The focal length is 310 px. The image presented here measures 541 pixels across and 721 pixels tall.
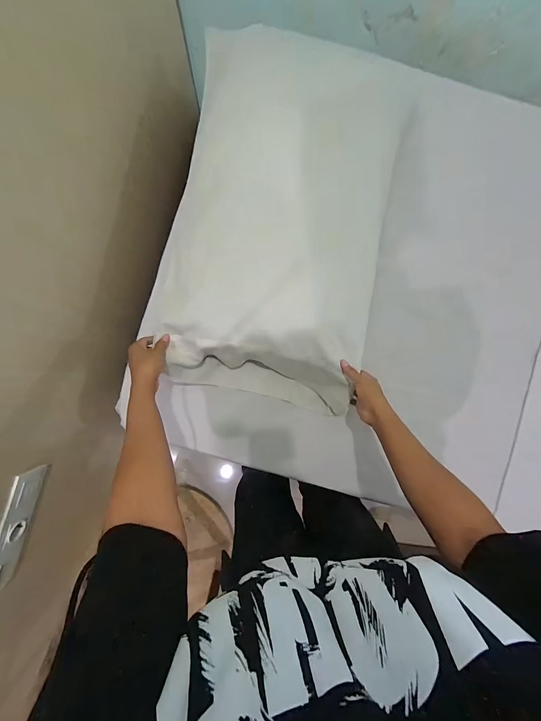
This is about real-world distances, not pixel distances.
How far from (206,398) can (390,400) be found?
0.516 m

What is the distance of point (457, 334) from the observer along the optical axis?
0.802m

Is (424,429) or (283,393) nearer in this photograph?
(283,393)

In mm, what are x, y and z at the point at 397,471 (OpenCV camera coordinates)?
(192, 169, 465)

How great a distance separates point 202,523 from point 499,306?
1249 mm

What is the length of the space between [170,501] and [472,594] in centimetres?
30.3

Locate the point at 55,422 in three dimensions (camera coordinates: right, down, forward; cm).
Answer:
(-50.9, 14.6, 72.8)

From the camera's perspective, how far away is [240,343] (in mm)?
564

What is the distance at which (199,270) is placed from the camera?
56.2 centimetres

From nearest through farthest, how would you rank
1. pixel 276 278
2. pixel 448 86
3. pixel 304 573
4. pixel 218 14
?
pixel 304 573
pixel 276 278
pixel 218 14
pixel 448 86

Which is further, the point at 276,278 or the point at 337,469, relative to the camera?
the point at 337,469

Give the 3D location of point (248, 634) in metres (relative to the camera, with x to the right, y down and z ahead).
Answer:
(-0.016, 0.203, 0.228)

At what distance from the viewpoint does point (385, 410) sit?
517 millimetres

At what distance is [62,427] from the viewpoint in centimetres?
75.2

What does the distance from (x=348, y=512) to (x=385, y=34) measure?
1190 millimetres

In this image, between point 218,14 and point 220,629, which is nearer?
point 220,629

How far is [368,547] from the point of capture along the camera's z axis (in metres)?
0.790

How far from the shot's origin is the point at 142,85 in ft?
2.258

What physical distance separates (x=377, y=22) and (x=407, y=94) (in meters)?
0.192

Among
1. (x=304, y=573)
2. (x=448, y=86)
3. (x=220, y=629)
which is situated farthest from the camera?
(x=448, y=86)

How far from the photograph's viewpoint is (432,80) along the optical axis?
2.340 feet

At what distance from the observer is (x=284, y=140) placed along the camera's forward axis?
1.884 feet

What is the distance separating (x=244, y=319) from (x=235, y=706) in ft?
1.513
